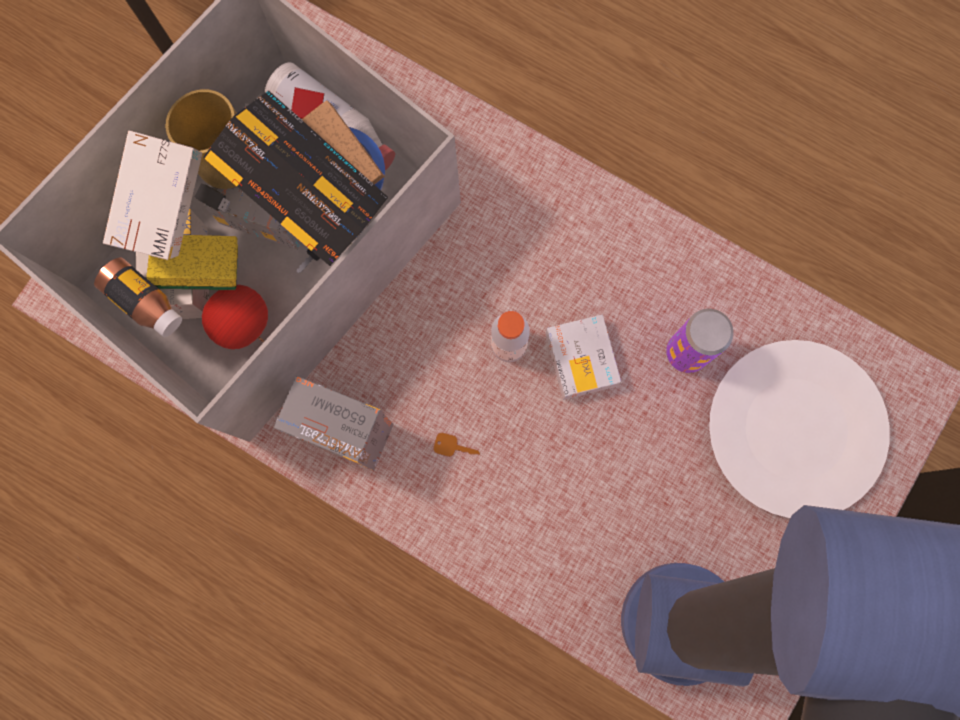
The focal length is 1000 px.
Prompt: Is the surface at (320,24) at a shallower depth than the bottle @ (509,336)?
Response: no

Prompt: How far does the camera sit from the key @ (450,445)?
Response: 47.8 inches

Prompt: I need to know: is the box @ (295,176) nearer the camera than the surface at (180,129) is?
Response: yes

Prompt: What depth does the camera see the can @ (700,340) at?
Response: 43.3 inches

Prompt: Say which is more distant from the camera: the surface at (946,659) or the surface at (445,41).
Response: the surface at (445,41)

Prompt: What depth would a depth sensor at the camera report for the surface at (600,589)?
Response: 46.7 inches

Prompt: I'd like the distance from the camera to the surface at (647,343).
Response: 48.7 inches

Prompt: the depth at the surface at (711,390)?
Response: 48.2 inches

